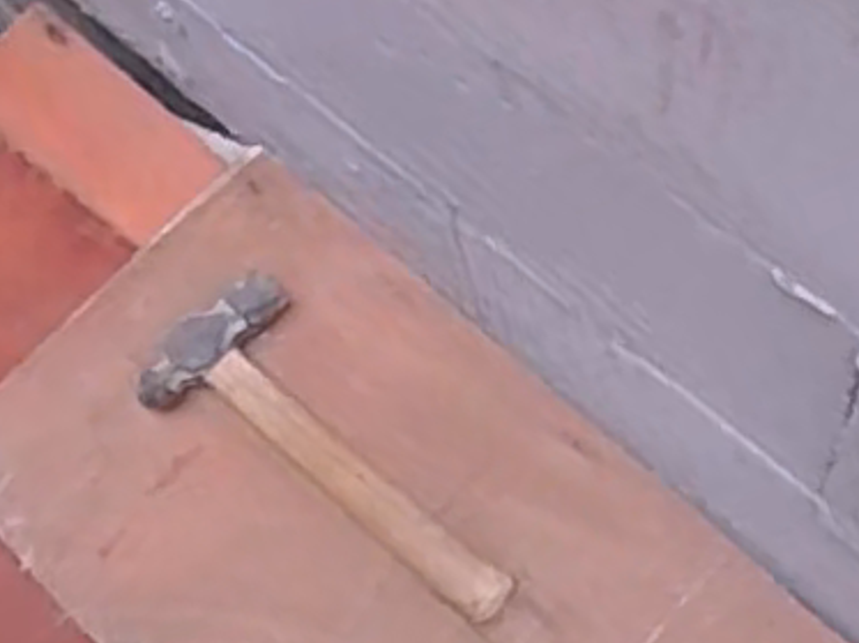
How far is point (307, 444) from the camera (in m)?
0.88
